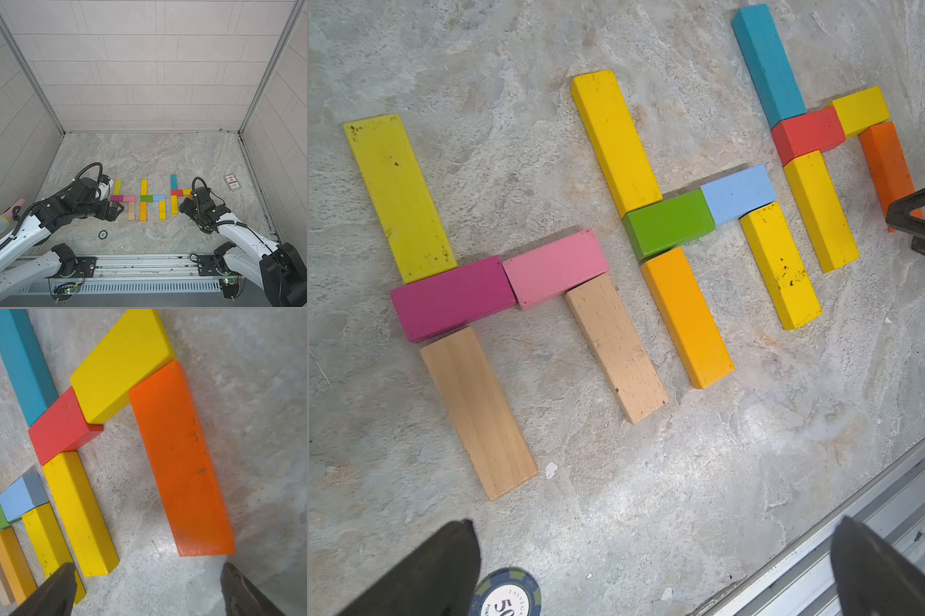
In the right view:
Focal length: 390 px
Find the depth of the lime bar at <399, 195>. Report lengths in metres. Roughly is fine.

The distance between the lens and the lime bar at <399, 195> is 0.24m.

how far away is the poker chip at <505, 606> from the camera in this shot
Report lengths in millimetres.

The camera is separated from the poker chip at <505, 606> by 224mm.

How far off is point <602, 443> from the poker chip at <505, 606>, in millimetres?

The poker chip at <505, 606> and point <602, 443> sit about 97mm from each other.

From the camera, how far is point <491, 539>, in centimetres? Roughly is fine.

The depth of point <491, 539> is 23cm.

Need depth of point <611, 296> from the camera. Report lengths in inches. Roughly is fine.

In this image, the depth of point <611, 296> is roughly 10in.

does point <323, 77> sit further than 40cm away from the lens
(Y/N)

N

